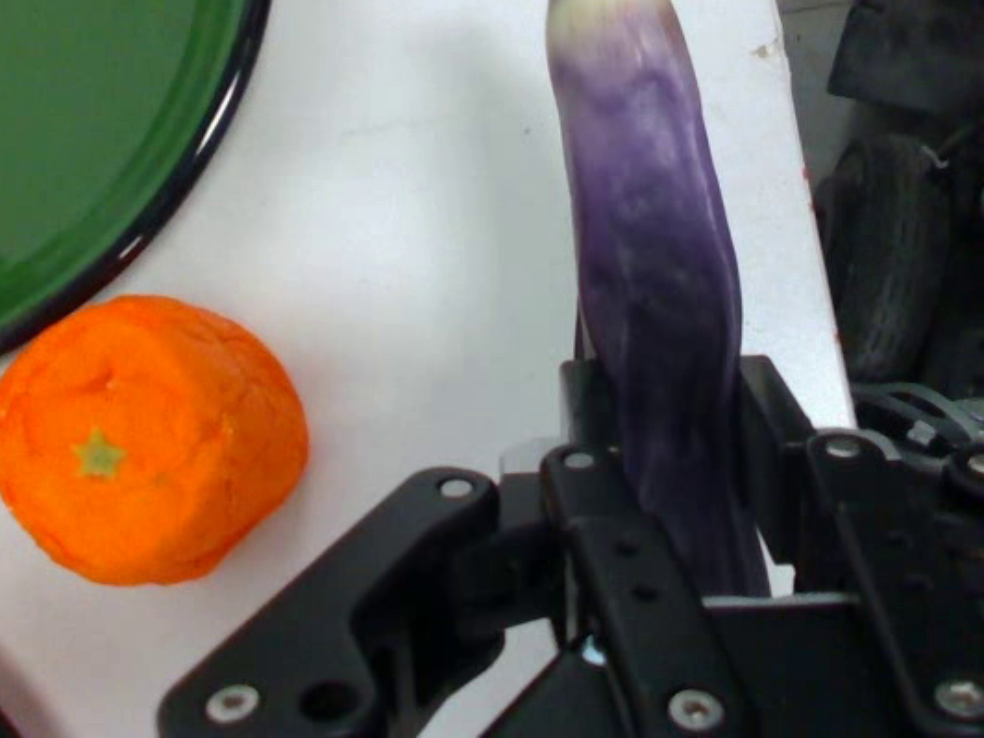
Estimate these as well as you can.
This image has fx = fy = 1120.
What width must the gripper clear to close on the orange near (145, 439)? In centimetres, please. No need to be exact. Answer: Just about 7 cm.
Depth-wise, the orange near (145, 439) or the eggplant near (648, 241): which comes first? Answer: Should be the eggplant.
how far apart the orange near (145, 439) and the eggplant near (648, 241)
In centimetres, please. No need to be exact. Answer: That's roughly 11 cm.
